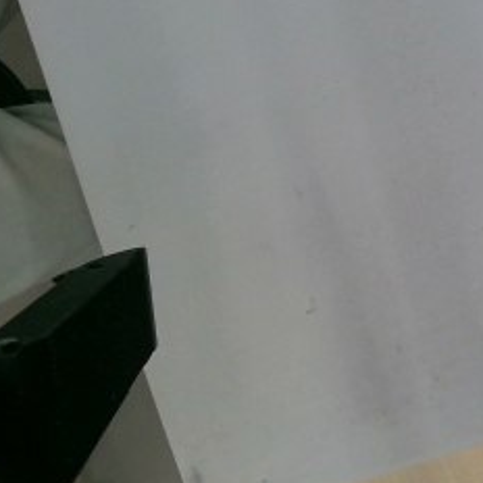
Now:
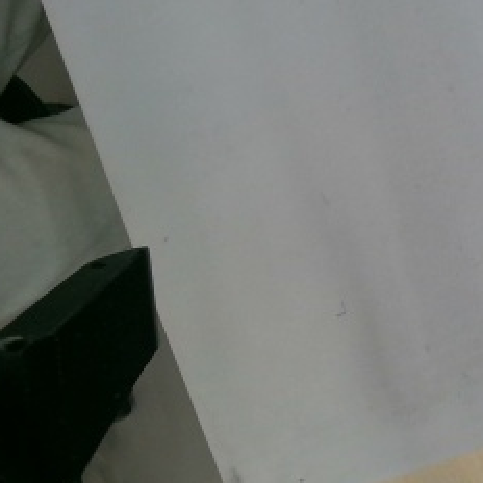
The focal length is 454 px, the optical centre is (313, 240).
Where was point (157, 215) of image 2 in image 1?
[122, 201]
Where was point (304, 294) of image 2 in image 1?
[274, 289]
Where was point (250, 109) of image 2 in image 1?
[224, 94]
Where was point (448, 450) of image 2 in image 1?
[417, 455]
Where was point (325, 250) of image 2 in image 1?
[297, 244]
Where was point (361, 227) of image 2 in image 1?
[335, 222]
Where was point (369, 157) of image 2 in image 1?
[346, 148]
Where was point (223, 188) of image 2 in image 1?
[193, 175]
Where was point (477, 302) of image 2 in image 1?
[452, 303]
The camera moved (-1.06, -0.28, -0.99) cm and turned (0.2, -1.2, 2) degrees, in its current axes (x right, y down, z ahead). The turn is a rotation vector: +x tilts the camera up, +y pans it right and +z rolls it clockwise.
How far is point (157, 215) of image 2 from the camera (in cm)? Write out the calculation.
Match in image 1: (122, 201)
Lens distortion: small
Without the rotation = (122, 201) rotated by (-0.2, 1.2, -2) degrees = (132, 209)
Disparity in x = 132 − 157 = -25 px
Pixels from centre = 132 − 313 = -181 px
Depth = (focal length × move right − pixels from centre × move ahead) ÷ disparity = (454 × (-1.06) − (-181) × (-0.99)) ÷ (-25) = (-481.24 − 179.19) ÷ (-25) = -660.43 ÷ (-25) = 26.4 cm
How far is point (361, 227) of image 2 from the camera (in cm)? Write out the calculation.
Match in image 1: (335, 222)
Lens distortion: small
Without the rotation = (335, 222) rotated by (-0.2, 1.2, -2) degrees = (344, 223)
Disparity in x = 344 − 361 = -17 px
Pixels from centre = 344 − 313 = 31 px
Depth = (focal length × move right − pixels from centre × move ahead) ÷ disparity = (454 × (-1.06) − 31 × (-0.99)) ÷ (-17) = (-481.24 − (-30.69)) ÷ (-17) = -450.55 ÷ (-17) = 26.5 cm
